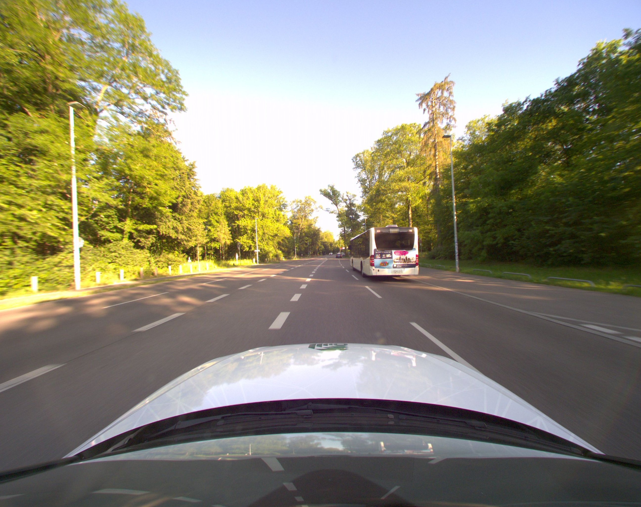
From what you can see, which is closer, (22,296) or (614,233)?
(22,296)

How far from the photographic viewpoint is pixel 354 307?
6.85m

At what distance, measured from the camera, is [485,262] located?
21864 mm

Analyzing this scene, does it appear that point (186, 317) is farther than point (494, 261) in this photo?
No

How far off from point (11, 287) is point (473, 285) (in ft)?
69.5

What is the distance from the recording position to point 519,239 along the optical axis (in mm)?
16441

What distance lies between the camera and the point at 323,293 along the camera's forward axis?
923cm

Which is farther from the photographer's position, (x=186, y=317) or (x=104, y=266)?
(x=104, y=266)

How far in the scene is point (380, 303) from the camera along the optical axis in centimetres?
729

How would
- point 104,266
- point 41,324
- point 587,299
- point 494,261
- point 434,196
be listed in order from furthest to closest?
1. point 434,196
2. point 494,261
3. point 104,266
4. point 587,299
5. point 41,324

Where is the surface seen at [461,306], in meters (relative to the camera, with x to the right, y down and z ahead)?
(3.81, 1.49, 6.68)

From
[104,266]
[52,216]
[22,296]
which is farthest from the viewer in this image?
[104,266]

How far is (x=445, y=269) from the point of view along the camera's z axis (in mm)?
19815

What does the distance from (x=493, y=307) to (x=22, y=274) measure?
796 inches

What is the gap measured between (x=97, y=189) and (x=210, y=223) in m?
38.7

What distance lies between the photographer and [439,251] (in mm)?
32496

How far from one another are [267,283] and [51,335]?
8.39 metres

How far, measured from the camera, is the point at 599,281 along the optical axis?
1067cm

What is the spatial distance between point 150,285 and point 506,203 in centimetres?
2539

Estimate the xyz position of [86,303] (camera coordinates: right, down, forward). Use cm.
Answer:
(-810, 173, 814)

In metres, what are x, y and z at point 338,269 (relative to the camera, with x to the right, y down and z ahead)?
(1.29, 1.67, 23.48)

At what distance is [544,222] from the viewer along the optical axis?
16751 mm

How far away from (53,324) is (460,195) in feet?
104
